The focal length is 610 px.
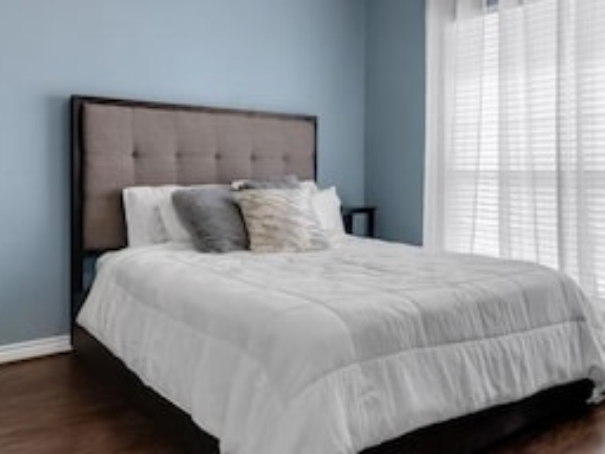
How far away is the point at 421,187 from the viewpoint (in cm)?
410

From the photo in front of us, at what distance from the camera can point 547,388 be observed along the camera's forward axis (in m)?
2.31

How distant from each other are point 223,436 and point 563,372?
4.24 ft

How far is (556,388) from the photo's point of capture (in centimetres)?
238

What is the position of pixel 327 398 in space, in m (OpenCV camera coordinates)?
(0.07, 0.44, 1.63)

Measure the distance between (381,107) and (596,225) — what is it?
72.8 inches

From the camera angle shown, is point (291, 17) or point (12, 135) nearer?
point (12, 135)

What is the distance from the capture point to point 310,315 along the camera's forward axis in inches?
69.3

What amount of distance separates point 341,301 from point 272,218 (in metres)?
1.19

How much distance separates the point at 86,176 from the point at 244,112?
1058mm

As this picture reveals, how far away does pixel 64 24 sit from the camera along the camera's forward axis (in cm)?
316

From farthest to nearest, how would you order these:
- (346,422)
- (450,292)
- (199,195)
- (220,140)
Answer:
(220,140) > (199,195) > (450,292) > (346,422)

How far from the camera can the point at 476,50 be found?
11.7 ft

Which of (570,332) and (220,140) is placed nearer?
(570,332)

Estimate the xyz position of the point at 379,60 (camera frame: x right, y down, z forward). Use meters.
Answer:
(0.57, -1.24, 4.37)

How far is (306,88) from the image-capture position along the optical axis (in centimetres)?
419

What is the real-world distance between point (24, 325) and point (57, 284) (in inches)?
9.8

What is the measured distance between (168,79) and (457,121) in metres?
1.78

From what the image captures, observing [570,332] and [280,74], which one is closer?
[570,332]

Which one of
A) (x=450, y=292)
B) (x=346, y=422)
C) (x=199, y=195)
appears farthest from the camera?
(x=199, y=195)

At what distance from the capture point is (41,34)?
3105 millimetres

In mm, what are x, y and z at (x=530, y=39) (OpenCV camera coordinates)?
(1266, -1049, 3243)

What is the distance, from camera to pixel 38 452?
2.19 meters
